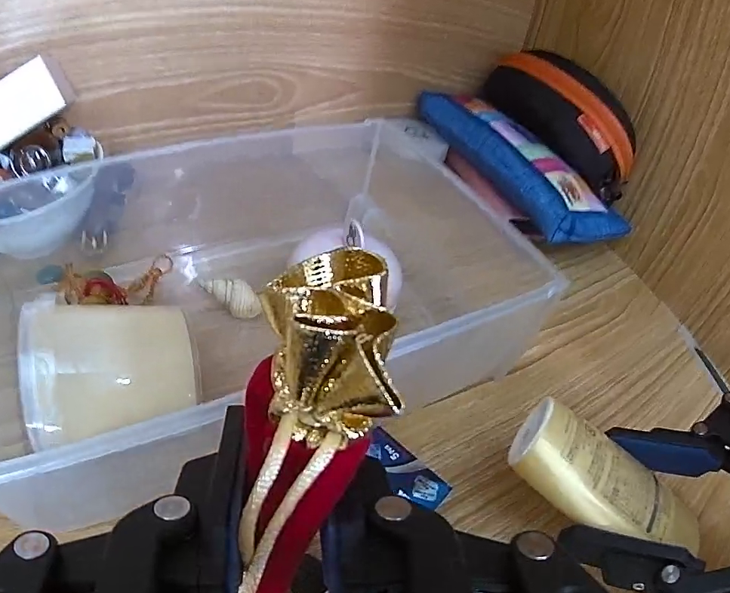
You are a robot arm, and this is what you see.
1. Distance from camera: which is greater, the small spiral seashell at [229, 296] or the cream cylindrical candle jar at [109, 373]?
The small spiral seashell.
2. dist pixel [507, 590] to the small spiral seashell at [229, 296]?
~20.5 centimetres.
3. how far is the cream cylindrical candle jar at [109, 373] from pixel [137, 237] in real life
~13.1 centimetres.
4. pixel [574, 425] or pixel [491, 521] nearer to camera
Pixel [574, 425].
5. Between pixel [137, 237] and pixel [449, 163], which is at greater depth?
Pixel [449, 163].
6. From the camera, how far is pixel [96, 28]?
~23.3 centimetres.
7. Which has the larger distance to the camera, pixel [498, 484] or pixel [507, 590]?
Pixel [498, 484].
